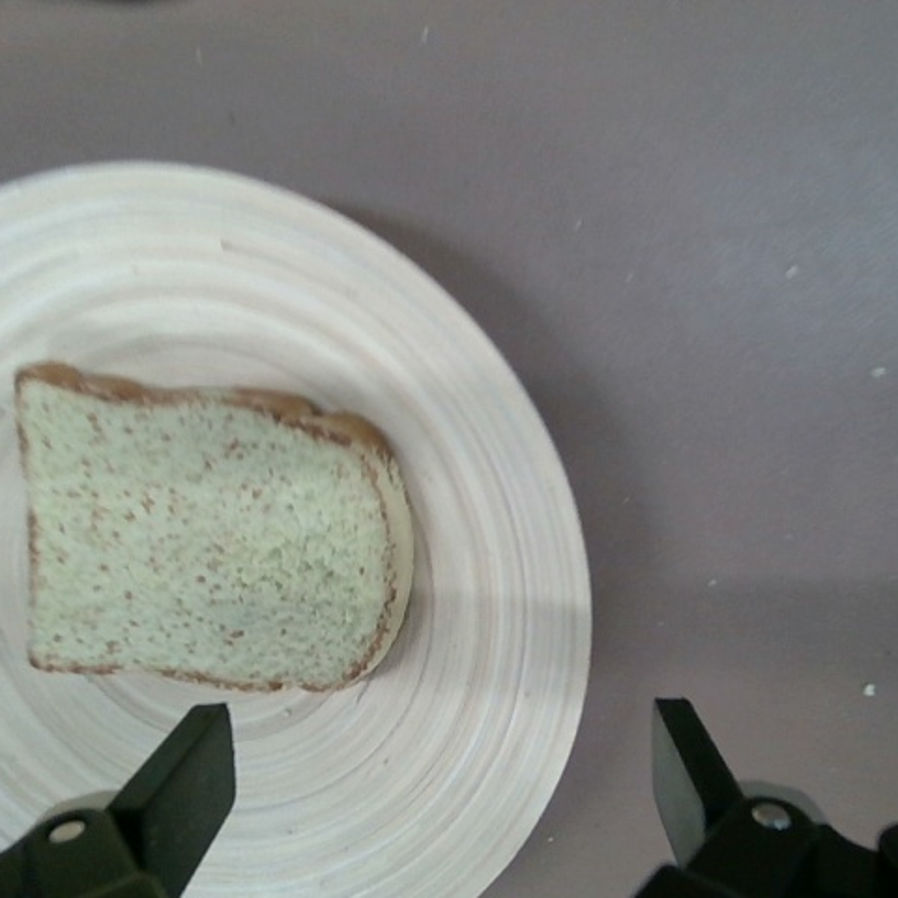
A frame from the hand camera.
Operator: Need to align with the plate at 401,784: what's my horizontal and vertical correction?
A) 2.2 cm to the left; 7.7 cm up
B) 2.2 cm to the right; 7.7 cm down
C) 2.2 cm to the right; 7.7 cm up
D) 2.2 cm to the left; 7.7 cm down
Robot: D) 2.2 cm to the left; 7.7 cm down
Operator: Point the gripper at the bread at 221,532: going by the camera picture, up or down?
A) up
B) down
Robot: A) up
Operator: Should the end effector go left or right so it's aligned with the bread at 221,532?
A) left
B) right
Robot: A) left
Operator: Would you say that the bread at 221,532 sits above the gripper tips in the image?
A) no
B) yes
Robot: B) yes
